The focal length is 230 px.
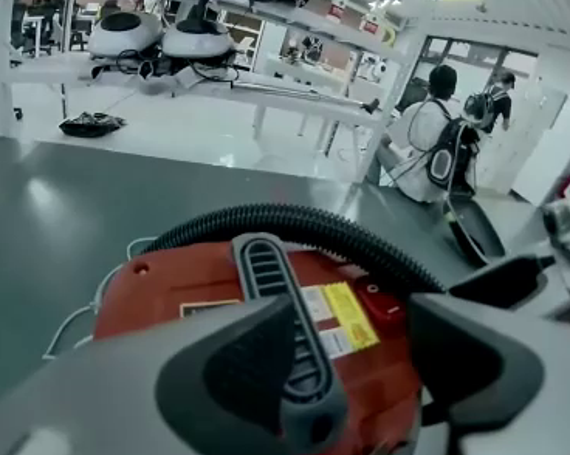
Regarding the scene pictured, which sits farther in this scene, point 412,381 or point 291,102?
point 291,102

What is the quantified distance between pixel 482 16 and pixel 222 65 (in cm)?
499.0

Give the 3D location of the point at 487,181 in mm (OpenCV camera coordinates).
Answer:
(2930, -570, 2554)

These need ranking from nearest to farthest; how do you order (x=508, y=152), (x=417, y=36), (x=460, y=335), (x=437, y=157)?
(x=460, y=335)
(x=417, y=36)
(x=437, y=157)
(x=508, y=152)

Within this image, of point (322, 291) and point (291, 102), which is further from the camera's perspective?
point (291, 102)

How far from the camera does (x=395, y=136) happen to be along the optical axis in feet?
3.885

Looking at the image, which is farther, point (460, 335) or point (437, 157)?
point (437, 157)

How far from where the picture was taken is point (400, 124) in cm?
116.0

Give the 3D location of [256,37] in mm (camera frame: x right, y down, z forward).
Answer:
(-904, -4194, 4350)

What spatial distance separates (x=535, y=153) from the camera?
1.856 m

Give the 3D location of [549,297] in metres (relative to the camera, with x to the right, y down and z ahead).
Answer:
(0.148, 0.053, 0.083)

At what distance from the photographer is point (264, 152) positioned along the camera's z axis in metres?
1.526

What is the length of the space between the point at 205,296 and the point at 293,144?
1763 millimetres

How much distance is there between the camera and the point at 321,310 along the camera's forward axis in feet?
0.602

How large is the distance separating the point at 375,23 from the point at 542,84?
332.4 centimetres

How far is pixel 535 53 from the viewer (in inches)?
65.81

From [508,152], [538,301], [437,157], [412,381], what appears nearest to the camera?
[538,301]

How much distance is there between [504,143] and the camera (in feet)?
7.387

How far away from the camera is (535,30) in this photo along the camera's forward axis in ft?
4.784

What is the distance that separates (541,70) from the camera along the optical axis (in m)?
1.602

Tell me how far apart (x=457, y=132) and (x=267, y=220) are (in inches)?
49.38

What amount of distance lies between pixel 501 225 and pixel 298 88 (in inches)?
73.09

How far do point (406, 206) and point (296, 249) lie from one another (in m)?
1.168
